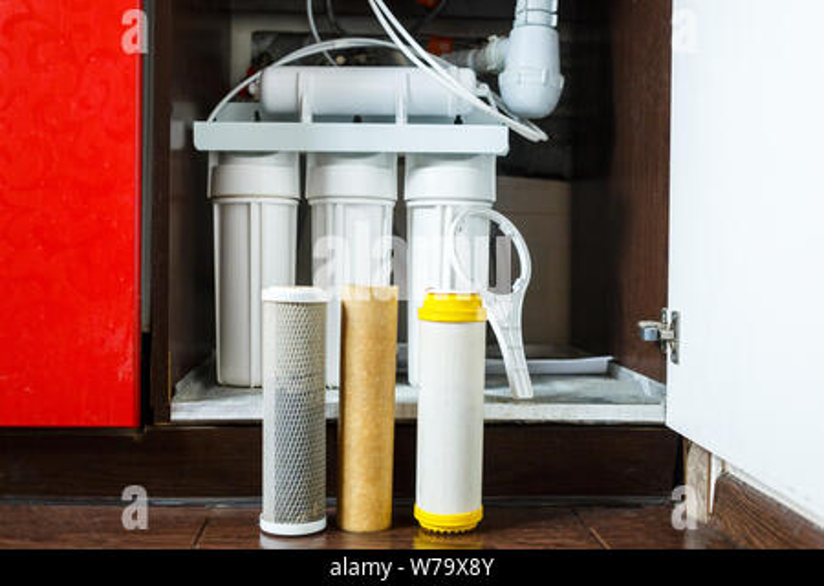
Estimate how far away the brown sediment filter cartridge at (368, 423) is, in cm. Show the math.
Endpoints: (369, 285), (363, 532)
Actual span: about 25.5 cm
Span in the image = sqrt((369 - 363)^2 + (532 - 285)^2) = 247 px
Focal length: about 770 px
Distance from the camera = focal length * actual span / span in the image = 770 * 25.5 / 247 = 79.5 cm
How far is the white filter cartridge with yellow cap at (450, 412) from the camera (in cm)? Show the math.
Endpoints: (452, 292), (447, 532)
Actual span: about 24.4 cm
Span in the image = sqrt((452 - 447)^2 + (532 - 292)^2) = 240 px
Distance from the camera = focal length * actual span / span in the image = 770 * 24.4 / 240 = 78.3 cm
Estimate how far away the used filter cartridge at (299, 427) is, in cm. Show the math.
Endpoints: (296, 287), (292, 537)
Actual span: about 25.2 cm
Span in the image = sqrt((296 - 292)^2 + (537 - 287)^2) = 250 px
Distance from the camera = focal length * actual span / span in the image = 770 * 25.2 / 250 = 77.6 cm
